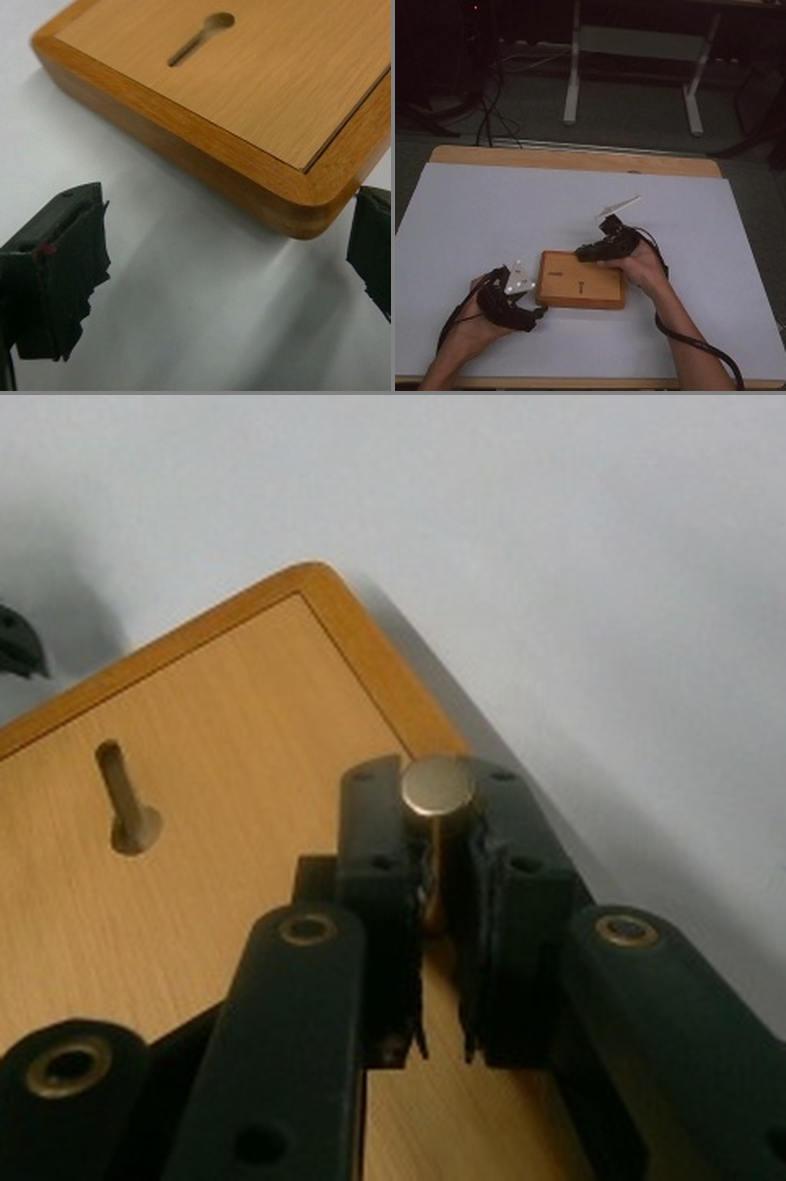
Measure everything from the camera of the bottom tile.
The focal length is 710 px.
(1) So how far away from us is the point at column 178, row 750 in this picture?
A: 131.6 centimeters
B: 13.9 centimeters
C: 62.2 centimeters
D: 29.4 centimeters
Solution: B
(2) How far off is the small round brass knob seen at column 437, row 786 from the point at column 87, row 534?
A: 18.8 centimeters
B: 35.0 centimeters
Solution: A
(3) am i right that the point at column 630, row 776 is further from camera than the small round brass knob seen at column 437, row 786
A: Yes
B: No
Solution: A
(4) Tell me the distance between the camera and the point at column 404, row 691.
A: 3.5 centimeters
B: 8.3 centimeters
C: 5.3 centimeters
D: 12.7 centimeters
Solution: D
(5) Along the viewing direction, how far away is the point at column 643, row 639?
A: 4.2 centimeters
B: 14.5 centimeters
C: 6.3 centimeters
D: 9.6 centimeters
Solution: B
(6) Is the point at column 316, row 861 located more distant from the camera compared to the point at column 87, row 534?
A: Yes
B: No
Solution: B
